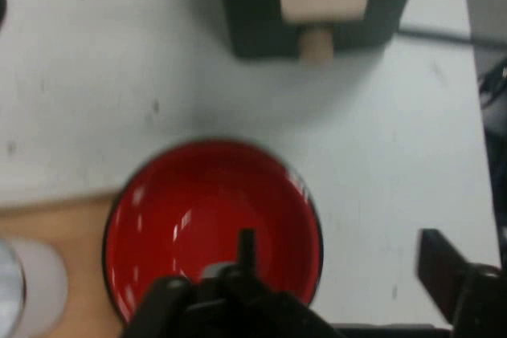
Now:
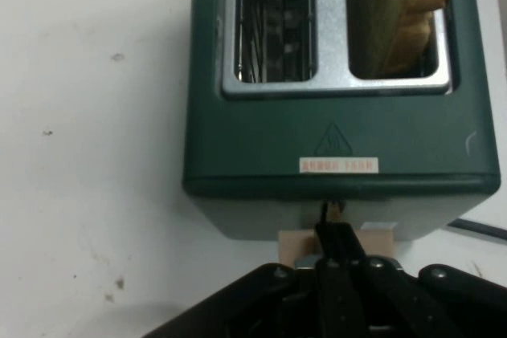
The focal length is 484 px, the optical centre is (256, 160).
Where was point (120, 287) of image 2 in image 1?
[156, 111]
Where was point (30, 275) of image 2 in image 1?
[80, 109]
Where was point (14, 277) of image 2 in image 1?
[67, 111]
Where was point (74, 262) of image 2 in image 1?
[114, 96]
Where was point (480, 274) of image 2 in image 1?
[434, 74]
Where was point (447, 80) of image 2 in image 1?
out of view
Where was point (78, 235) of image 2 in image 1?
[114, 75]
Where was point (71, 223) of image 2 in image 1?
[108, 67]
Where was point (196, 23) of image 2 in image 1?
out of view
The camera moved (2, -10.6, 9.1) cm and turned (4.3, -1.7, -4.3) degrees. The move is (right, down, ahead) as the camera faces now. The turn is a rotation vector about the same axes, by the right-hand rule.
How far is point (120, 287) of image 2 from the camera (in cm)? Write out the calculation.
Match in image 1: (156, 111)
Lens distortion: small
With the camera's turn undone = (156, 111) rotated by (-4.3, 1.7, 4.3) degrees = (174, 141)
Parallax in y = 141 − 287 = -146 px
Pixels from centre = 141 − 160 = -19 px
Depth = (focal length × move down − pixels from centre × move ahead) ÷ parallax = (484 × (-10.6) − (-19) × 9.1) ÷ (-146) = (-5130.4 − (-172.9)) ÷ (-146) = -4957.5 ÷ (-146) = 34.0 cm
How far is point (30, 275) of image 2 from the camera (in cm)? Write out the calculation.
Match in image 1: (80, 109)
Lens distortion: small
With the camera's turn undone = (80, 109) rotated by (-4.3, 1.7, 4.3) degrees = (100, 134)
Parallax in y = 134 − 275 = -141 px
Pixels from centre = 134 − 160 = -26 px
Depth = (focal length × move down − pixels from centre × move ahead) ÷ parallax = (484 × (-10.6) − (-26) × 9.1) ÷ (-141) = (-5130.4 − (-236.6)) ÷ (-141) = -4893.8 ÷ (-141) = 34.7 cm
